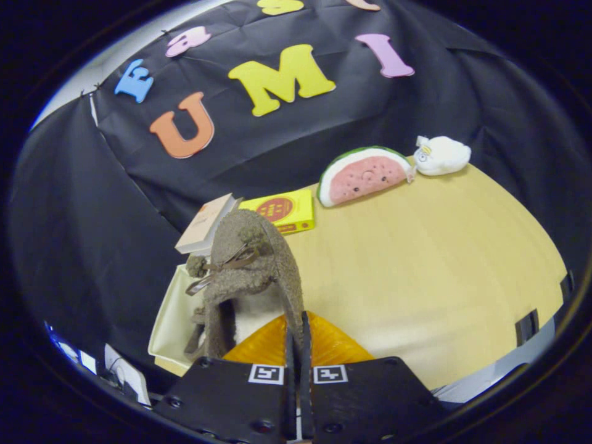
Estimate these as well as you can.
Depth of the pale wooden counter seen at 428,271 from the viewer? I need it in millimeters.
It's 319mm away.

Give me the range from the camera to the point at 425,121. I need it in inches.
Roughly 25.4in.

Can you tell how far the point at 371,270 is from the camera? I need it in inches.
Around 15.3in.

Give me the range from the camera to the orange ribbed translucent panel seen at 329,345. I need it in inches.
I'd estimate 3.5in.

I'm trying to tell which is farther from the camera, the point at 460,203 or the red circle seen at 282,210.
The red circle seen at 282,210 is the farther one.

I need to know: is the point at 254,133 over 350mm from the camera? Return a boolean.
True

